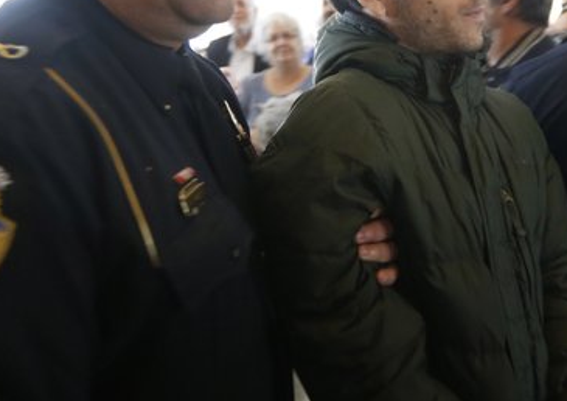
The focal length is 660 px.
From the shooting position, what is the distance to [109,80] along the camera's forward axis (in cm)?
86

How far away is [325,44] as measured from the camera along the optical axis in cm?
131

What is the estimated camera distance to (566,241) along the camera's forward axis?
4.38 feet

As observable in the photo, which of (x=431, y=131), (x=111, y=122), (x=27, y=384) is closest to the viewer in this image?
(x=27, y=384)

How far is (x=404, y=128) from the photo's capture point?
1.14 metres

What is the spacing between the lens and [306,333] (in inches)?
42.6

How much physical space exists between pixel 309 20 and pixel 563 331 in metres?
9.08

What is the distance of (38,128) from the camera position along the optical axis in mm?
739

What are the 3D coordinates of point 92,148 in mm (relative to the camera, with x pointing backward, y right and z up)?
(-782, -209, 60)

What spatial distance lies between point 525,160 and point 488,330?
37 centimetres

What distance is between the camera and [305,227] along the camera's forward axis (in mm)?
1062

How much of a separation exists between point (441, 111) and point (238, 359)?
590 mm

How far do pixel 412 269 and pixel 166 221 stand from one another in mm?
470

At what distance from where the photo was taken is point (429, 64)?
48.2 inches

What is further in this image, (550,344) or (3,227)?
(550,344)

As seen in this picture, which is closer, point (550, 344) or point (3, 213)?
point (3, 213)

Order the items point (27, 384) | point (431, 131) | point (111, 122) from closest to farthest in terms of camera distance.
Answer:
point (27, 384) → point (111, 122) → point (431, 131)

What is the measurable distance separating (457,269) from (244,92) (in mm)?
3172

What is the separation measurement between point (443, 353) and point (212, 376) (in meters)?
0.44

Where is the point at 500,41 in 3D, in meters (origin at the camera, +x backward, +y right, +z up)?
(-2.43, 0.84, 0.61)

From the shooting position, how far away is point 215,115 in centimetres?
107

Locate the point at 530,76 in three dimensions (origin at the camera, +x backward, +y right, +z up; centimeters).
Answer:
(-158, 62, 31)

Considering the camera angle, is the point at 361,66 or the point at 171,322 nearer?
the point at 171,322
